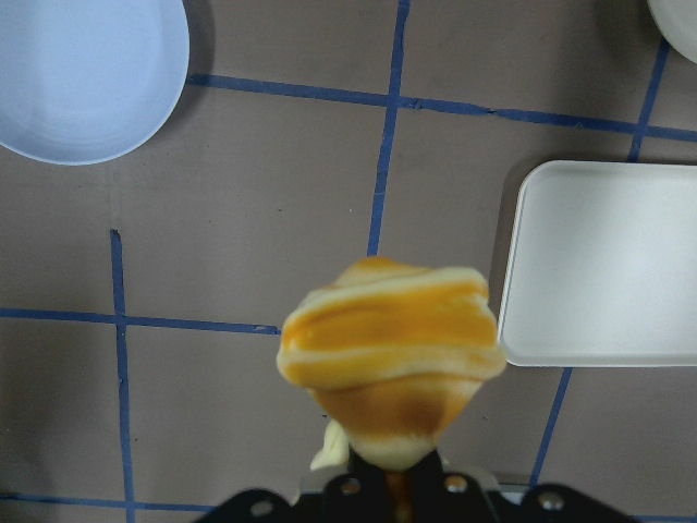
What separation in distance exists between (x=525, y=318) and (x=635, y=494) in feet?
1.012

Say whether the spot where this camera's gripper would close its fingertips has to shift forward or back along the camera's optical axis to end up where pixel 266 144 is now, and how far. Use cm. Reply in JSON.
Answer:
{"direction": "forward", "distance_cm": 30.0}

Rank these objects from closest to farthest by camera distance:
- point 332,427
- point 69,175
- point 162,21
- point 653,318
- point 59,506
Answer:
point 332,427, point 162,21, point 69,175, point 653,318, point 59,506

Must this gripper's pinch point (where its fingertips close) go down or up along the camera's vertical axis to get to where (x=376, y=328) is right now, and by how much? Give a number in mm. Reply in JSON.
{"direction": "up", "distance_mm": 41}

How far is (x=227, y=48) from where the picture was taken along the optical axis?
43.1cm

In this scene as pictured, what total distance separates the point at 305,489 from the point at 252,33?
0.401 metres

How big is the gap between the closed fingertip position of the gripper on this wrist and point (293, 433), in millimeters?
442

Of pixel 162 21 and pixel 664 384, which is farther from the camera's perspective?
pixel 664 384

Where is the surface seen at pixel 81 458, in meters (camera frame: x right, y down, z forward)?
(-0.304, 0.222, 0.569)

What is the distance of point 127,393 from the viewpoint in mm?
544

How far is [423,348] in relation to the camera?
127mm

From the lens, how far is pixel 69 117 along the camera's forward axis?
0.439 meters

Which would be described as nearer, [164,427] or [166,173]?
[166,173]

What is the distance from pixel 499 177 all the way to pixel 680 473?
1.514 feet

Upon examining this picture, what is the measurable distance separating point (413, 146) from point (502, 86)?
3.71 inches

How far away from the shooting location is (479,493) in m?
0.111

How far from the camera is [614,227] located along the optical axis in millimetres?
506

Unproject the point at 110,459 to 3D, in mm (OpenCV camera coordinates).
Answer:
(-272, 224, 572)

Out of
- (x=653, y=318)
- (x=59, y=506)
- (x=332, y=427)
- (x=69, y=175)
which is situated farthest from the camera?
(x=59, y=506)

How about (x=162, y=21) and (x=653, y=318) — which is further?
(x=653, y=318)

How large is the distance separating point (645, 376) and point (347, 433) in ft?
1.841

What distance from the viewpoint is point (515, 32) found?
0.439m

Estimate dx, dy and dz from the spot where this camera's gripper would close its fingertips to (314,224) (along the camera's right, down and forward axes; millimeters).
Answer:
(-47, -93, 329)

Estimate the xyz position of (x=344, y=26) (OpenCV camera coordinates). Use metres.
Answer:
(-0.005, -0.199, 0.430)

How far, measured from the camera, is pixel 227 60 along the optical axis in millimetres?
434

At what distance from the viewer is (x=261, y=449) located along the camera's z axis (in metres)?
0.579

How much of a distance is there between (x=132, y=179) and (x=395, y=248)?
0.256 meters
